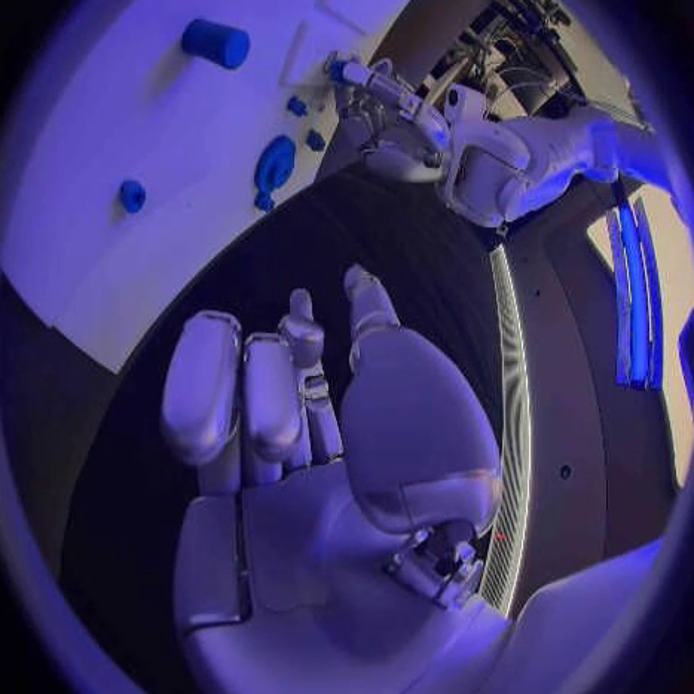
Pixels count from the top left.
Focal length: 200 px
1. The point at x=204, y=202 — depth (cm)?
13.7 centimeters
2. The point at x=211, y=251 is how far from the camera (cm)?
19.7 centimeters
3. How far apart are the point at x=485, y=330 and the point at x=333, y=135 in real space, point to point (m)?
1.612 meters
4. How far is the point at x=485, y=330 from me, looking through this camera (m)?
1.391 meters
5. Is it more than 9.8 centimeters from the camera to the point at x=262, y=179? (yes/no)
yes
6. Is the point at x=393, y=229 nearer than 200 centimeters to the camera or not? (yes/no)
yes
